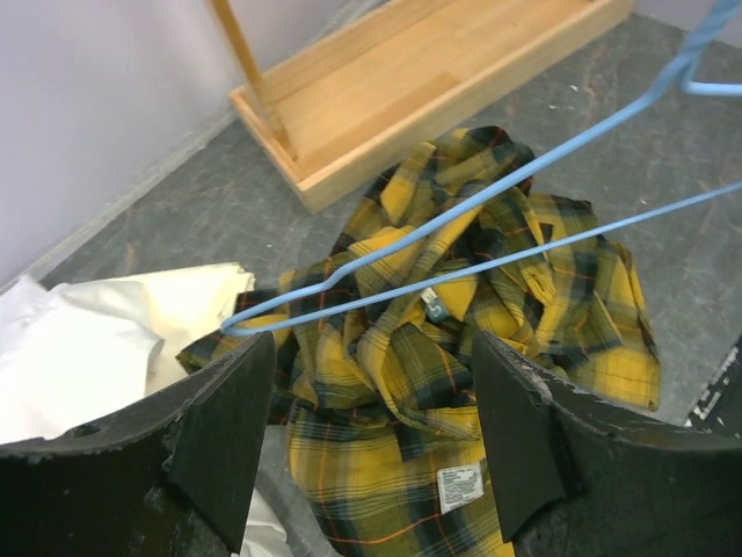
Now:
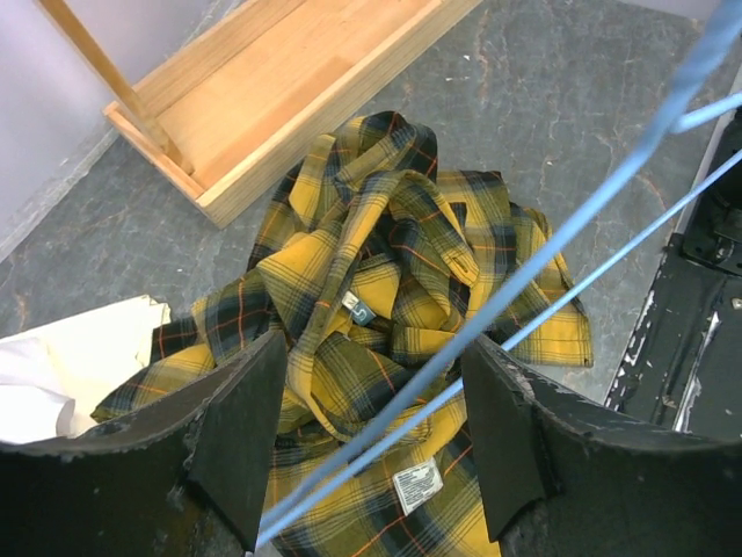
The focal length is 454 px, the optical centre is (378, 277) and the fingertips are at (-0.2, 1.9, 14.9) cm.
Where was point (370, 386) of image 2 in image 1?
[433, 379]
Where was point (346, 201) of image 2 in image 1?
[439, 203]
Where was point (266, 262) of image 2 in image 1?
[357, 246]
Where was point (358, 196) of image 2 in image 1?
[454, 199]
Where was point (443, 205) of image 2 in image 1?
[532, 222]
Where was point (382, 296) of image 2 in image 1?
[458, 297]
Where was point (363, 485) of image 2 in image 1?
[408, 473]
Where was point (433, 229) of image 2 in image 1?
[517, 243]
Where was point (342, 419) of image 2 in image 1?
[403, 403]
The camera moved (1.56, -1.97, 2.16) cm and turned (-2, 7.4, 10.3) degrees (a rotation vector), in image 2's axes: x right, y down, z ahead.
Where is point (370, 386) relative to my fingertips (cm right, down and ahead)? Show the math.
In image 1: (433, 379)
Lens distortion: small
Without the rotation = (433, 379) rotated by (2, -7.4, -10.3) degrees = (390, 356)
Shift in y = 356 - 386 = -30 px
Pixels from centre = 356 - 277 = 79 px
Depth = (focal length × move down - pixels from centre × move ahead) / shift = (454 × (-1.97) - 79 × 2.16) / (-30) = (-894.38 - 170.64) / (-30) = -1065.02 / (-30) = 35.5 cm
Right of the camera = (x - centre x) × depth / focal length = (370 - 378) × 35.5 / 454 = -0.6 cm
Down from the camera = (y - centre y) × depth / focal length = (386 - 277) × 35.5 / 454 = 8.5 cm
Offset = (right, down, depth) - fingertips = (-0.6, 8.5, 35.5) - (-0.2, 1.9, 14.9) = (-0.4, 6.6, 20.6) cm
Is that point where the fingertips would close? no
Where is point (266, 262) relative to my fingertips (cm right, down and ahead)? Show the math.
In image 1: (357, 246)
Lens distortion: small
Without the rotation = (357, 246) rotated by (2, -7.4, -10.3) degrees = (291, 239)
Shift in x = 291 - 266 = 25 px
Pixels from centre = 291 - 378 = -87 px
Depth = (focal length × move right - pixels from centre × move ahead) / shift = (454 × 1.56 - (-87) × 2.16) / 25 = (708.24 - (-187.92)) / 25 = 896.16 / 25 = 35.8 cm
Right of the camera = (x - centre x) × depth / focal length = (266 - 378) × 35.8 / 454 = -8.8 cm
Down from the camera = (y - centre y) × depth / focal length = (262 - 277) × 35.8 / 454 = -1.2 cm
Offset = (right, down, depth) - fingertips = (-8.8, -1.2, 35.8) - (-0.2, 1.9, 14.9) = (-8.6, -3.1, 20.9) cm
Is that point where the fingertips would close? no
